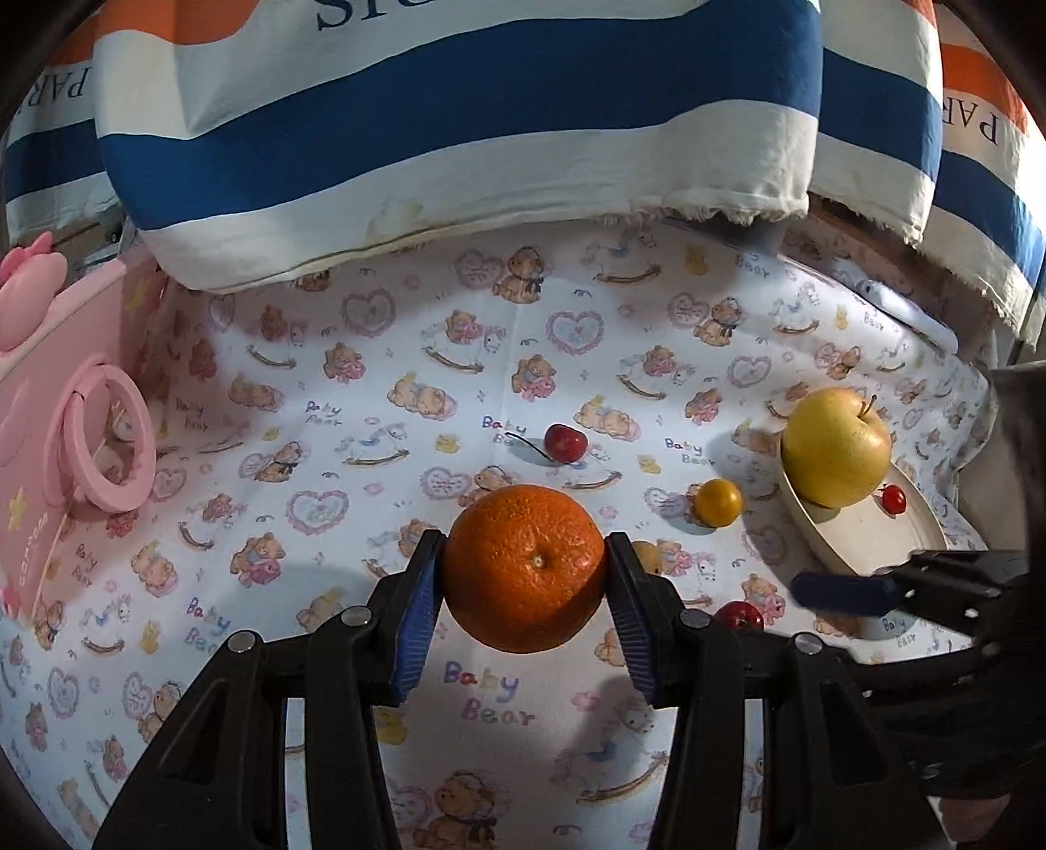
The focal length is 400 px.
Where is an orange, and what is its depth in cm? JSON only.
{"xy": [524, 565], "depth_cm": 9.8}
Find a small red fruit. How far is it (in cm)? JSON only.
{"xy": [564, 444], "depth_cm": 23.7}
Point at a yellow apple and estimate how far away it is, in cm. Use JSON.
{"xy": [837, 446], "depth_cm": 19.9}
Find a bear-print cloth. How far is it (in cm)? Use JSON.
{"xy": [332, 417], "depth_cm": 25.8}
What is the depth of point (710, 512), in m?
0.208
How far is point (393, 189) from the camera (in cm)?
15.0
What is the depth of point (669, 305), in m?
0.230
